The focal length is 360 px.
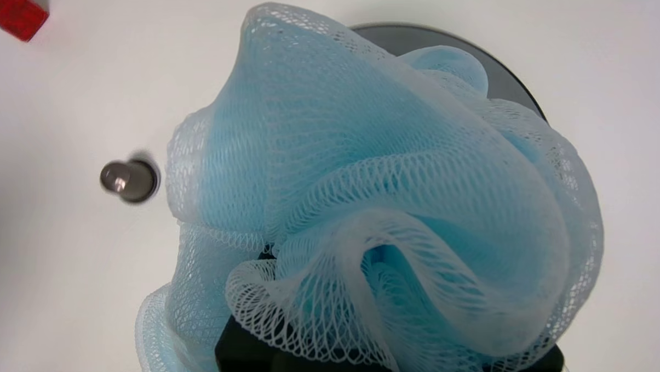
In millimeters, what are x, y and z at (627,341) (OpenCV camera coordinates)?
(202, 105, 234)

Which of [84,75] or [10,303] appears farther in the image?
[84,75]

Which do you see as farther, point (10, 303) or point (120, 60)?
point (120, 60)

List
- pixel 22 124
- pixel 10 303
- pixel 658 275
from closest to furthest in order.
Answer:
pixel 658 275, pixel 10 303, pixel 22 124

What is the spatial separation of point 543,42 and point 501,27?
1.41 inches

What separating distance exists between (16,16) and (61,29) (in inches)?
1.19

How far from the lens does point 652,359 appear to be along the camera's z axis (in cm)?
23.0

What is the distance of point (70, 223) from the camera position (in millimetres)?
282

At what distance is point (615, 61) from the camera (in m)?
0.280

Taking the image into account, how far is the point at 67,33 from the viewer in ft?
1.086

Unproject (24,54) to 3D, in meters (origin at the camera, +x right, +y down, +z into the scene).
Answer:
(-0.276, -0.118, 0.328)

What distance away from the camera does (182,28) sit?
0.325 m

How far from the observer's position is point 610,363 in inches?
9.11

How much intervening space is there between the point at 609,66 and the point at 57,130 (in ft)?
1.498

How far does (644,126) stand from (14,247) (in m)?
0.496

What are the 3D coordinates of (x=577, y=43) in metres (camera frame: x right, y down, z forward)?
(0.201, -0.116, 0.287)

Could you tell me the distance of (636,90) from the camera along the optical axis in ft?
0.895

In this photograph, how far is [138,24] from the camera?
0.330 m

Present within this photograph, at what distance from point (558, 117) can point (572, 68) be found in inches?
1.73

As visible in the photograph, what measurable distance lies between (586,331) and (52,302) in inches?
15.16

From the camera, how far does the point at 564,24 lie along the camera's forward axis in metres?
0.292

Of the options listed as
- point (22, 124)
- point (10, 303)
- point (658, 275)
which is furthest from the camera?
point (22, 124)

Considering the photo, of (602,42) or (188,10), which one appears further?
(188,10)
